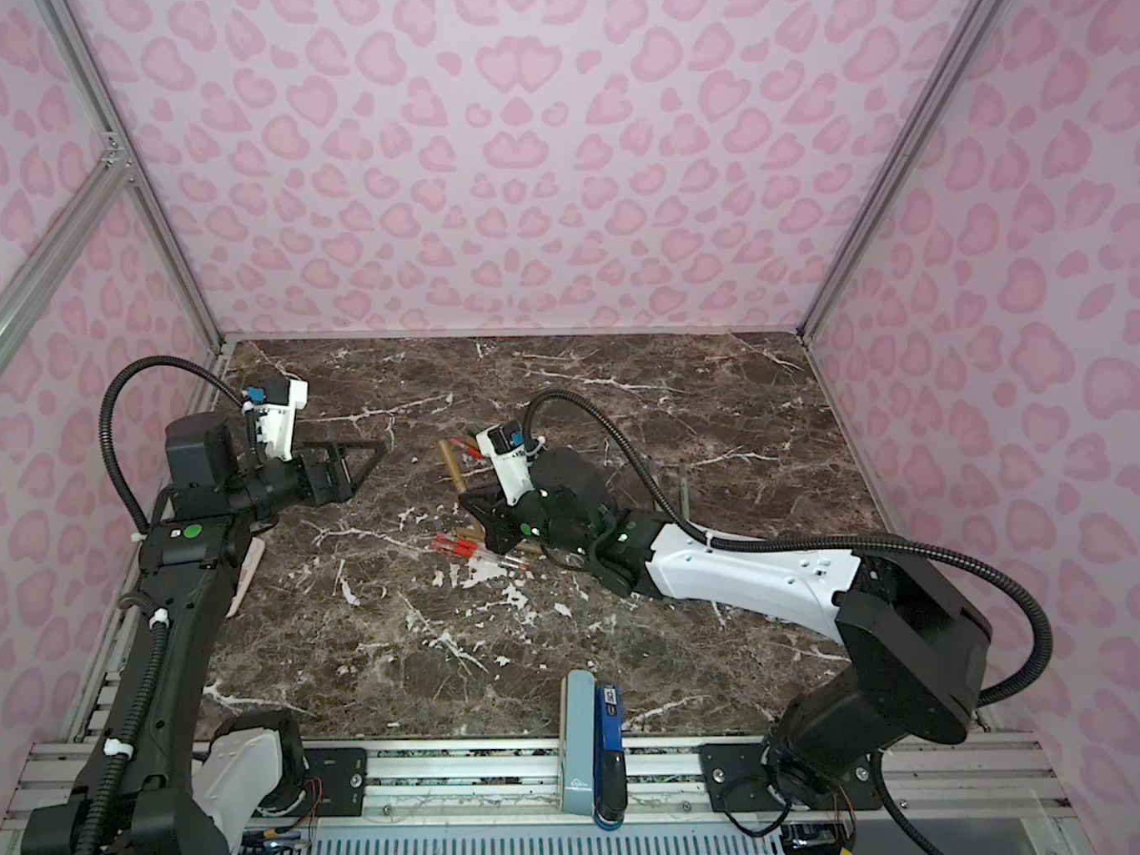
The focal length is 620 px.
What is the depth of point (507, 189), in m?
1.038
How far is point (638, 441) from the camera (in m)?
1.072
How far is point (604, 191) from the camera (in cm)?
103.8
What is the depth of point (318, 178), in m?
1.017
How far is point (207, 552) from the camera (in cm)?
54.3
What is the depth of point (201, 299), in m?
1.180
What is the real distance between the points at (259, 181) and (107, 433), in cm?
59.7
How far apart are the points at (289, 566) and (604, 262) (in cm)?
74.5
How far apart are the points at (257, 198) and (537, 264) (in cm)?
49.8
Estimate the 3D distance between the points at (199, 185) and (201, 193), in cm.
1.3
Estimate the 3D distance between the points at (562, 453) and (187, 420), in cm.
38.3
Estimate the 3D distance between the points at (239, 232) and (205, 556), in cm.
71.4
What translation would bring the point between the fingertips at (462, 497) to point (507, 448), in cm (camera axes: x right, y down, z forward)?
5.4, -7.5, -10.5
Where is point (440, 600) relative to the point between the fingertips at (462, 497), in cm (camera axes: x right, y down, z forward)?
-3.3, 16.2, 8.1
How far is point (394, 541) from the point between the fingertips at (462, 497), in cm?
19.9
